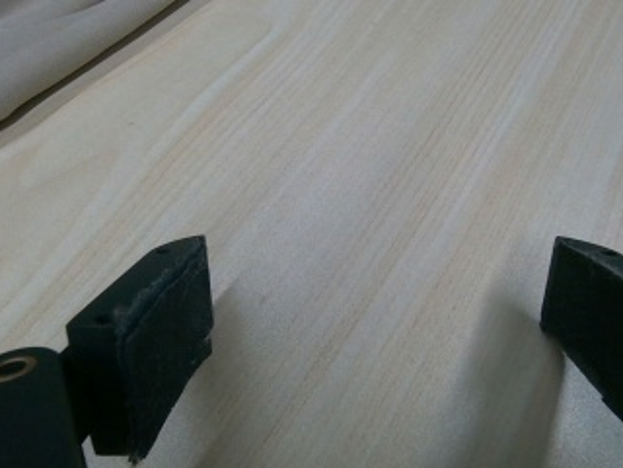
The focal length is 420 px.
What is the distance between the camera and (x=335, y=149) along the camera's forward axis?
129 millimetres

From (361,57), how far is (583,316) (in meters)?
0.11

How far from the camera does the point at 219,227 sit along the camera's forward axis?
0.12m

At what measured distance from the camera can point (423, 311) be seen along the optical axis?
4.11 inches

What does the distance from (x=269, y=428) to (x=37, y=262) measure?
0.08m

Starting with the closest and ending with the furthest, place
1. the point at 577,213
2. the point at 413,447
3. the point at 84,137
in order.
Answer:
the point at 413,447, the point at 577,213, the point at 84,137

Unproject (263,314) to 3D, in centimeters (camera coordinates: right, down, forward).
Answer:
(-1.2, 2.0, 10.6)

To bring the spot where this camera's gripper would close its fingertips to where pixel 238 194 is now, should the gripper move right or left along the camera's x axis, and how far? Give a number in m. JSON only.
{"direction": "left", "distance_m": 0.038}

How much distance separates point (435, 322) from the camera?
0.338 ft

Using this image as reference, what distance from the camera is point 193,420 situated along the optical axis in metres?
0.10

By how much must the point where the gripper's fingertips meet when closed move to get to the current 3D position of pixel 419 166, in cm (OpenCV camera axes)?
(1.5, -2.8, 1.2)

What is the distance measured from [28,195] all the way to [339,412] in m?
0.11

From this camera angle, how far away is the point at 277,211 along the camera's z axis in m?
0.12

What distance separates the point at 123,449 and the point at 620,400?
0.08m

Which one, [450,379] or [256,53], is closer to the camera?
[450,379]

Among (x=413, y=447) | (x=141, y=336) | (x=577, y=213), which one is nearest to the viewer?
(x=141, y=336)

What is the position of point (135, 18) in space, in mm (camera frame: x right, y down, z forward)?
(-63, -77, 155)

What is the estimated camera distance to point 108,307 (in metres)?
0.07

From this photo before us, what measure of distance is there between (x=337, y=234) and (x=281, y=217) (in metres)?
0.02

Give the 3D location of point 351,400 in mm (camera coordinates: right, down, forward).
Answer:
(9, 38, 96)

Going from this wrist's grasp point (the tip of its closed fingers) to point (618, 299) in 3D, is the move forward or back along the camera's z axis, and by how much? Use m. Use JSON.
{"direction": "back", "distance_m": 0.043}

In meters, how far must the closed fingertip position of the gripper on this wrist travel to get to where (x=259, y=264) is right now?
0.03

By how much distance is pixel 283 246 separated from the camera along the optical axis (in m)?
0.12

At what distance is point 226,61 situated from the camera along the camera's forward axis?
0.15 metres

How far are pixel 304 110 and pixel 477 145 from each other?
0.06 meters

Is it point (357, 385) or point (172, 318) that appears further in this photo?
point (357, 385)

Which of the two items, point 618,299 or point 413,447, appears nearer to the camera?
point 618,299
